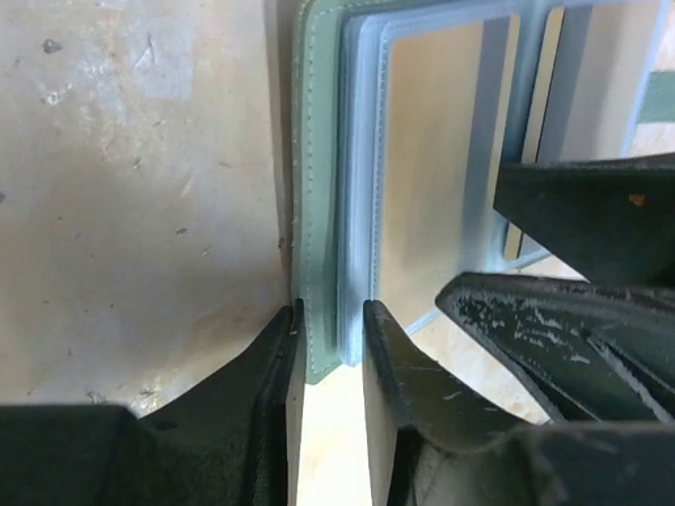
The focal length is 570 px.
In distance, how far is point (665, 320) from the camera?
0.118 metres

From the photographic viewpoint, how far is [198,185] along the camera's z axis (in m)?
0.118

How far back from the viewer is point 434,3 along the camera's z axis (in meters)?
0.135

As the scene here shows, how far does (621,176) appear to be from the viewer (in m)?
0.165

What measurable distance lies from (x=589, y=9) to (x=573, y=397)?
4.67 inches

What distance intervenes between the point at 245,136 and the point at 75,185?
37 millimetres

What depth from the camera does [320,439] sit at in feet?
0.621

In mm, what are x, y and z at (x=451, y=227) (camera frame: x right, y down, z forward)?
(35, -8, 174)

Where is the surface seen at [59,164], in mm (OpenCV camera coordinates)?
(-48, -15, 97)

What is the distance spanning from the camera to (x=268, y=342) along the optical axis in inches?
4.38

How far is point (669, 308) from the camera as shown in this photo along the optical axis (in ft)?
0.392

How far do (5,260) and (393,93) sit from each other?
0.288 ft

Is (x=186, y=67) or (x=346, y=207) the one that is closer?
(x=186, y=67)

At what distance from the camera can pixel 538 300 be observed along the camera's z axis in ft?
0.434

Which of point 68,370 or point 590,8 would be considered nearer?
point 68,370

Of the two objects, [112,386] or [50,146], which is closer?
[50,146]

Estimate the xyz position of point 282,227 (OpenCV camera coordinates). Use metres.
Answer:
(-0.014, -0.006, 0.139)

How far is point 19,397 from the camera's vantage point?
0.355ft

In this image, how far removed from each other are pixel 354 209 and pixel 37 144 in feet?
0.228

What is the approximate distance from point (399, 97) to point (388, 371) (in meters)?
0.068

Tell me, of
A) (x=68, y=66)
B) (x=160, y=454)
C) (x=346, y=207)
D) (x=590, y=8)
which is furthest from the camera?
(x=590, y=8)

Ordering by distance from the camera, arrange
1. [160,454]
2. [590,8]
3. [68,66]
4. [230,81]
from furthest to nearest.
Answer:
[590,8] → [230,81] → [68,66] → [160,454]
